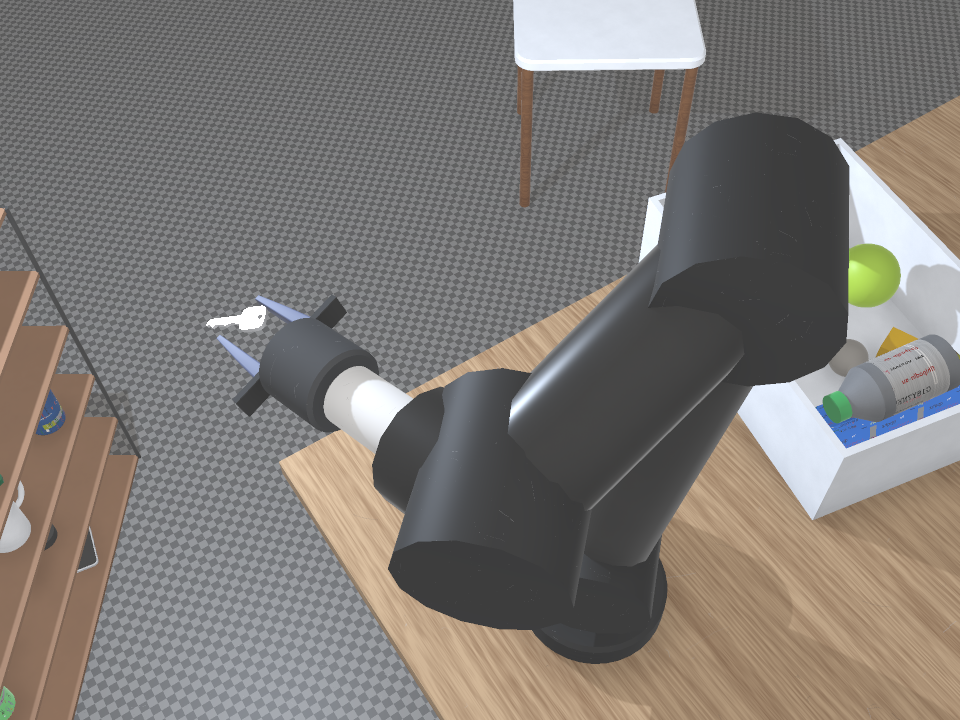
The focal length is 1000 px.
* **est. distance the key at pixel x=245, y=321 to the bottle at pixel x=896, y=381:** 24.9 inches
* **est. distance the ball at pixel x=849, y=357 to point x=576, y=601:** 17.9 inches
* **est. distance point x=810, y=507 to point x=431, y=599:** 22.3 inches
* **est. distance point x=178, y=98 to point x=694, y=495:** 94.3 inches
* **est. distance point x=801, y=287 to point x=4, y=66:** 123.9 inches
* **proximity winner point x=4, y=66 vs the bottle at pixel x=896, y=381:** the bottle at pixel x=896, y=381
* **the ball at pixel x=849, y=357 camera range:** 43.4 inches
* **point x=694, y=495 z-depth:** 41.2 inches
